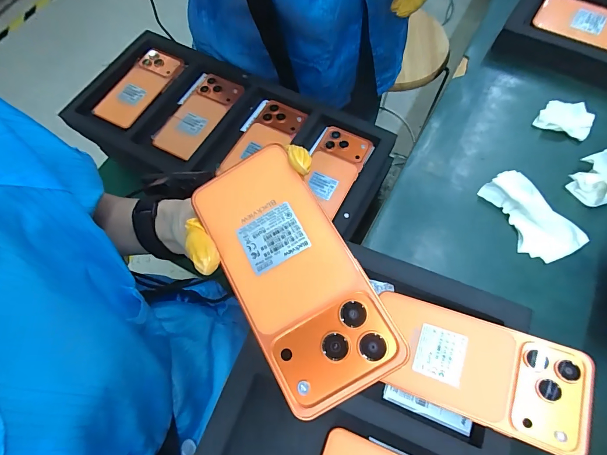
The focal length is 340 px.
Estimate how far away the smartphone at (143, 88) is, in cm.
57.1
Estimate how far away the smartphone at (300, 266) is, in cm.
21.3
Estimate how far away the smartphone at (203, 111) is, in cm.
55.0
